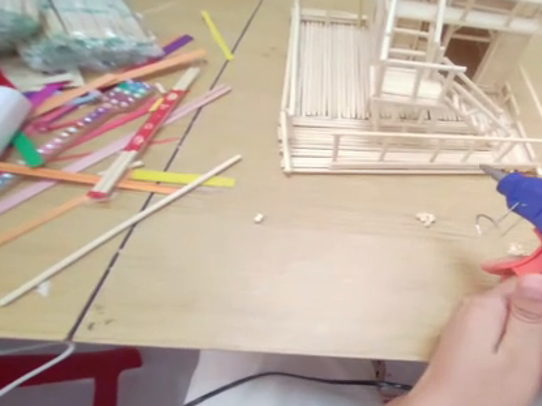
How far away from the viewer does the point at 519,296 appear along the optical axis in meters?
0.165

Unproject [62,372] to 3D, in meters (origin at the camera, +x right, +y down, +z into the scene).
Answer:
(-0.324, 0.371, 0.798)

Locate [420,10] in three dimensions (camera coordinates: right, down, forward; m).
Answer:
(0.118, -0.209, 0.321)

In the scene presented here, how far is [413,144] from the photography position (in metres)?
0.358

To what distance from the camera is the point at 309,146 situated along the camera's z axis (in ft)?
1.208

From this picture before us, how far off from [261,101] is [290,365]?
324 mm

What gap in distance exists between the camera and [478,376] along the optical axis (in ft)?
0.535

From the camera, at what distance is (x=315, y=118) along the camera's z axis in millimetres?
390

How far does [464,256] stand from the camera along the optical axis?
291 mm

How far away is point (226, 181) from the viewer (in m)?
0.355

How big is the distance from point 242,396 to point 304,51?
1.444 ft

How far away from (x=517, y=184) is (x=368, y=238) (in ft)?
0.445

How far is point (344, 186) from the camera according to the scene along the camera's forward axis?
0.346 meters

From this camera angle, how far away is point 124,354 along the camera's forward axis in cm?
90.8

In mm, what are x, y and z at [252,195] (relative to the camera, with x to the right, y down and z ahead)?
(-13, -8, 344)
